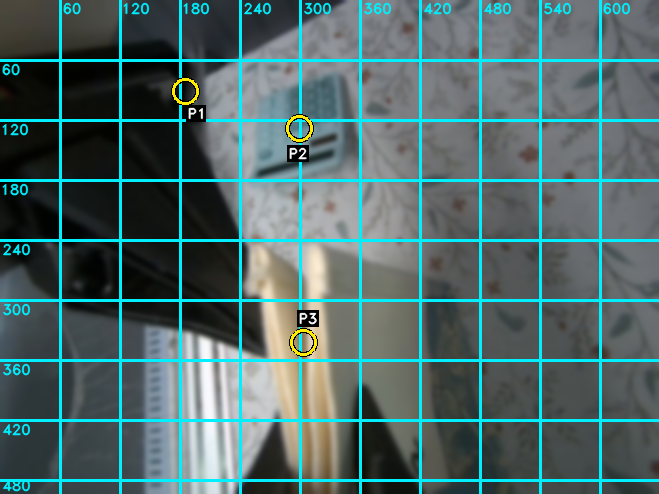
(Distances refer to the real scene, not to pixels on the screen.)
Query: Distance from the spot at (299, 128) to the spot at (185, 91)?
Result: The real-world distance between the spot at (185, 91) and the spot at (299, 128) is approximately 9.8 inches.
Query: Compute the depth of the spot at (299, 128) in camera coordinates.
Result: The z-distance from the camera to the spot at (299, 128) is 13.4 inches.
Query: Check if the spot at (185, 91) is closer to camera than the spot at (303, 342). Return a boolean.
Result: False
